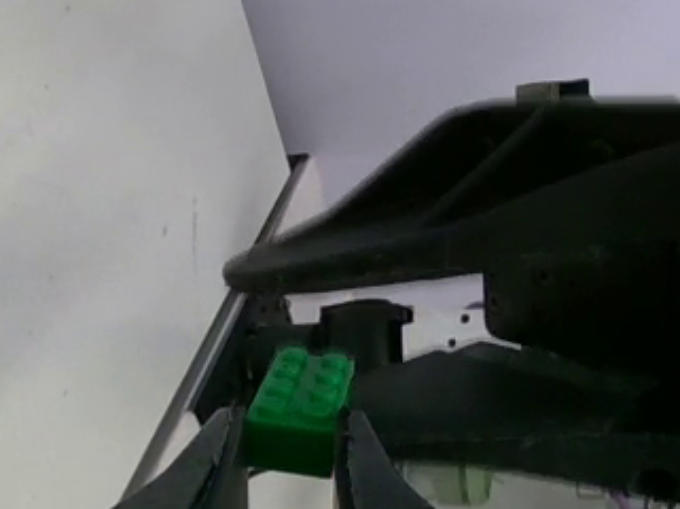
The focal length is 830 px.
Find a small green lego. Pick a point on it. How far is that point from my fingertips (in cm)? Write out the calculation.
Where the fingertips would meet: at (290, 424), depth ≈ 14.9 cm
Small green lego: at (306, 389), depth ≈ 15.0 cm
Forward = object depth - fingertip depth = 15.0 - 14.9 = 0.1 cm
Right of the fingertips ≈ 0.3 cm
Down from the fingertips ≈ -0.6 cm
Distance = √(forward² + right² + down²) = √(0.1² + 0.3² + (-0.6)²) = 0.7 cm
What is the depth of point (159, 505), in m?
0.10
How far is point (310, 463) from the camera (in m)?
0.11
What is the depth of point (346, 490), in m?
0.10
